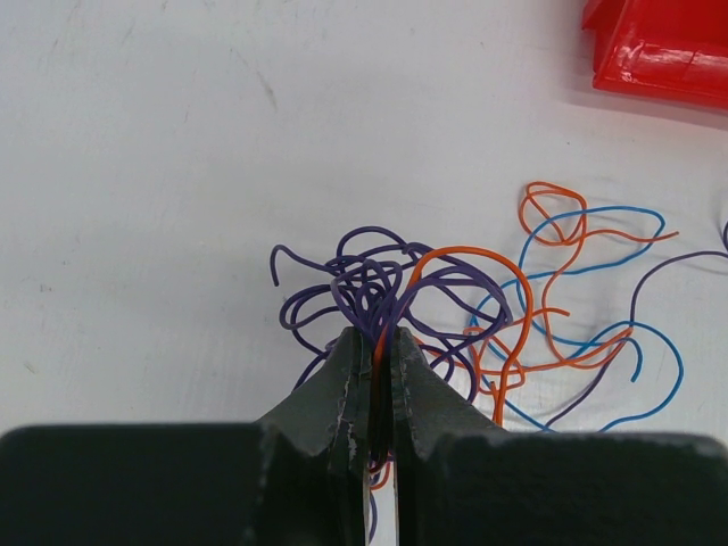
Check whether the distance from the camera to the point at column 423, row 142 is below 0.5 meters.
yes

Check whether the distance from the camera to the point at column 499, row 123 is below 0.5 meters.
yes

Check whether the distance from the camera to the point at column 47, row 23 is below 0.2 meters.
no

Check whether the distance from the camera to the point at column 29, row 421 is below 0.11 meters.
no

Check whether the distance from the camera to the point at column 516, row 165 is below 0.1 meters.
no

